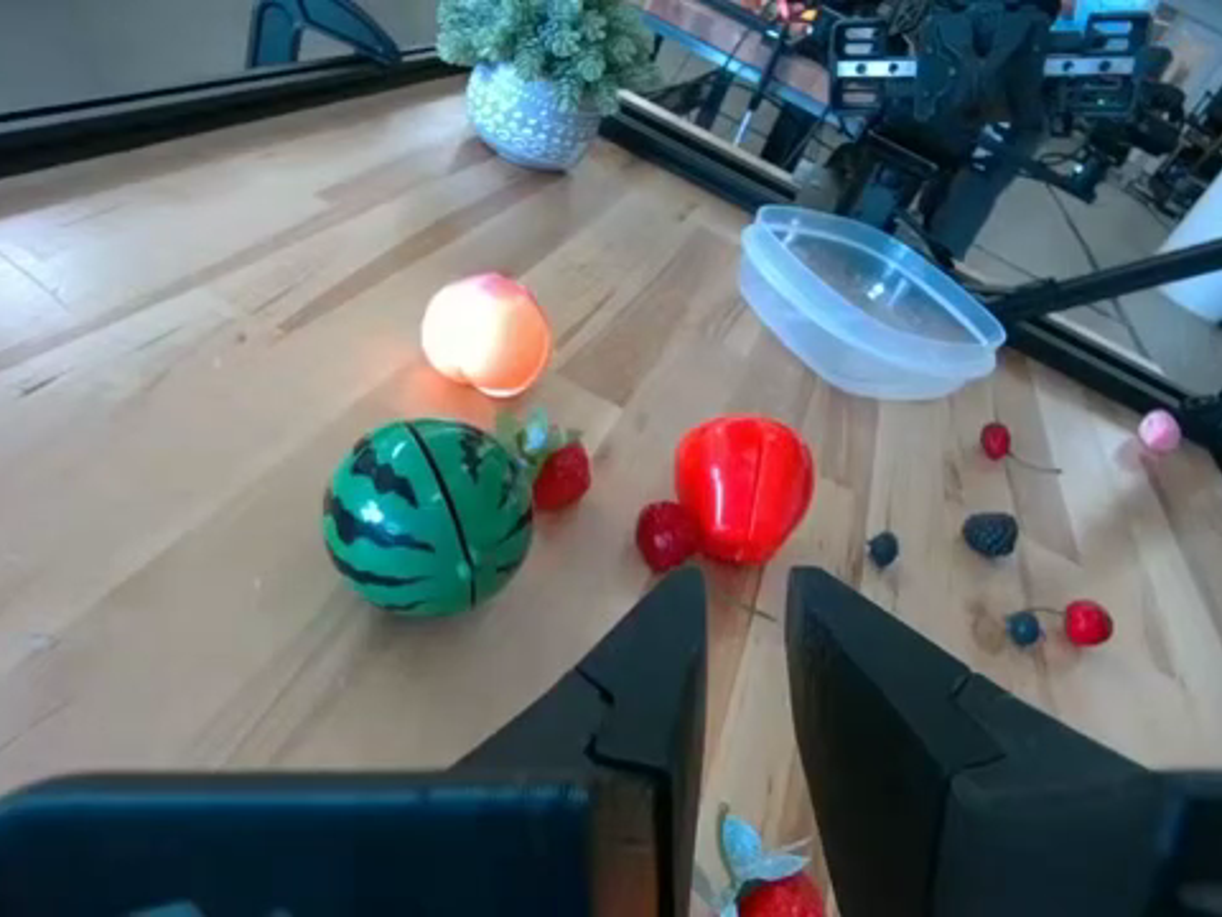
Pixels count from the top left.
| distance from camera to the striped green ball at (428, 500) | 22.7 centimeters |
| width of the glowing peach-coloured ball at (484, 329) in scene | 5.4 centimeters |
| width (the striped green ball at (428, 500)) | 5.8 centimeters |
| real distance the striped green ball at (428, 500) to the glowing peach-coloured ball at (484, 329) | 12.9 centimeters |
